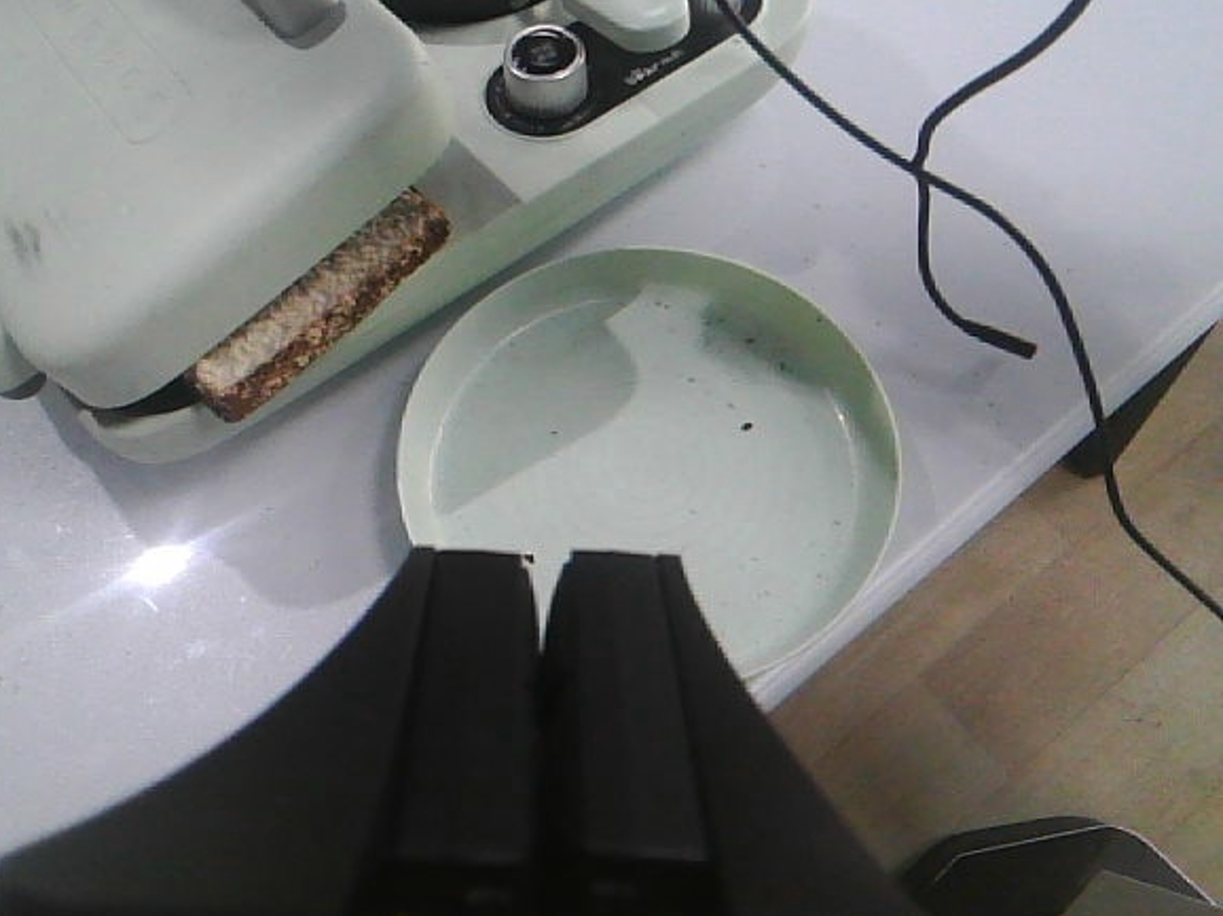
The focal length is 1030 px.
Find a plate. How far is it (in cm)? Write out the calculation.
Position in the image: (646, 400)
Endpoints: (430, 358), (892, 524)
Span in the image = √((892 − 430)² + (524 − 358)²) = 491 px
Physical span ≈ 18.3 cm
Distance from the camera = focal length × physical span / span in the image = 1030 × 18.3 / 491 = 38.4 cm
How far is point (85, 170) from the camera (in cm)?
34.9
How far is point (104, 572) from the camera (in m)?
0.40
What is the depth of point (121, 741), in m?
0.36
